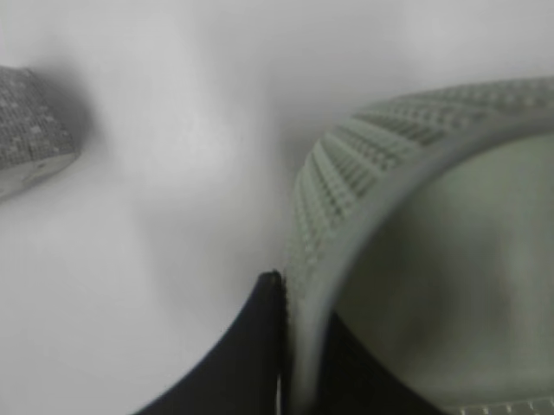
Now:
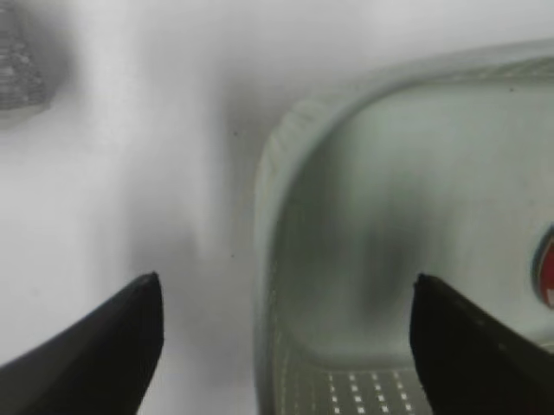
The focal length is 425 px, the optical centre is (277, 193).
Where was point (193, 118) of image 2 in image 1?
[199, 133]
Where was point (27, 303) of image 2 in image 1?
[103, 328]
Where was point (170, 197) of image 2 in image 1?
[198, 207]
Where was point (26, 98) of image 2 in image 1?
[56, 149]
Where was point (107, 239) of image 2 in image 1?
[155, 257]
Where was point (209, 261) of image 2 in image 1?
[248, 258]
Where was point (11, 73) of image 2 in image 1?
[39, 130]
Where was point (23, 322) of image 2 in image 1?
[104, 344]
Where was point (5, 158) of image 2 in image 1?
[57, 206]
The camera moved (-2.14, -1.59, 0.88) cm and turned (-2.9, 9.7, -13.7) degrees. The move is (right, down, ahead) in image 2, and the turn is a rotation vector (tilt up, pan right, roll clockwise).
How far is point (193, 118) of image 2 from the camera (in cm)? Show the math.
Match in image 1: (199, 133)
Lens distortion: small
Corrected for the turn = (199, 133) rotated by (2.9, -9.7, 13.7) degrees = (141, 81)
Parallax in x = 141 - 193 = -52 px
Pixels from centre = 141 - 277 = -136 px
Depth = (focal length * move right - pixels from centre * move ahead) / parallax = (425 * (-2.14) - (-136) * 0.88) / (-52) = (-909.5 - (-119.68)) / (-52) = -789.82 / (-52) = 15.2 cm
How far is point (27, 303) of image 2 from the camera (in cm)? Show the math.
Match in image 1: (103, 328)
Lens distortion: small
Corrected for the turn = (103, 328) rotated by (2.9, -9.7, 13.7) degrees = (-13, 259)
Parallax in y = 259 - 303 = -44 px
Pixels from centre = 259 - 193 = 66 px
Depth = (focal length * move down - pixels from centre * move ahead) / parallax = (425 * (-1.59) - 66 * 0.88) / (-44) = (-675.75 - 58.08) / (-44) = -733.83 / (-44) = 16.7 cm
